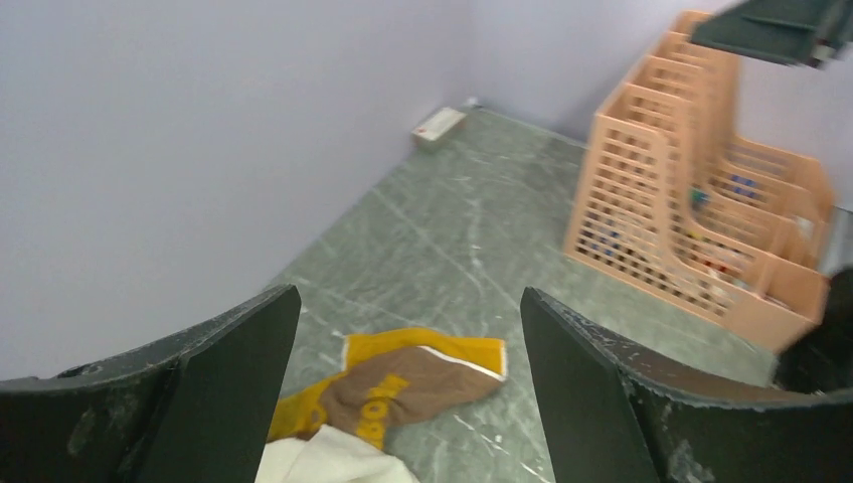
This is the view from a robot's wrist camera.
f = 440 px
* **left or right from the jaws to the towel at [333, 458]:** Left
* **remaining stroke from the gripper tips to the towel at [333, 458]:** 4 cm
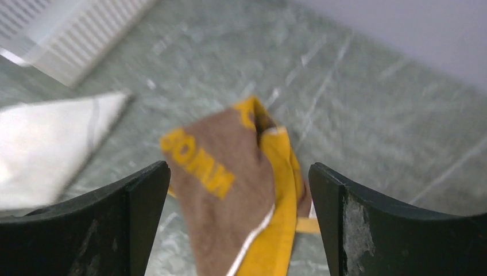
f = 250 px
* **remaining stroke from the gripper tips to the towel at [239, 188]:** 6 cm
